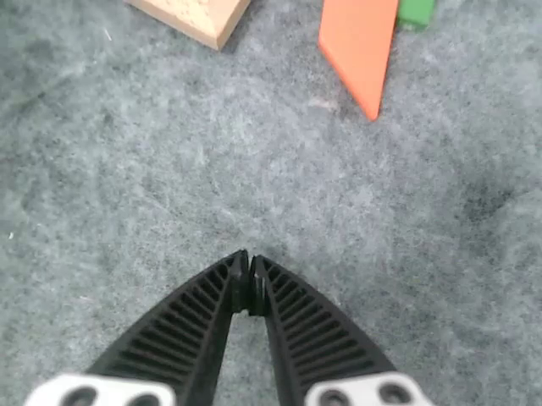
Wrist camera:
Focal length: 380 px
From where the picture was taken, the spot at pixel (461,53) is about 168 mm away.
Looking through the camera, the orange parallelogram @ (360,43) is about 158 mm away.
The z-distance from the camera to the spot at pixel (350,152) is 162 mm.
